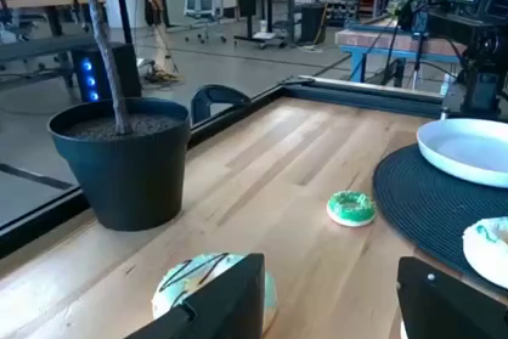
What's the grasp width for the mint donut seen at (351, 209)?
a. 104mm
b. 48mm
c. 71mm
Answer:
b. 48mm
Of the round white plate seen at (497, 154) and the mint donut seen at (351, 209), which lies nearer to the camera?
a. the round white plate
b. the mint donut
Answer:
b. the mint donut
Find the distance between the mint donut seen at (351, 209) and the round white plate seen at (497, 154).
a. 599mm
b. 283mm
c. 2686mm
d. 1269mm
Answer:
b. 283mm
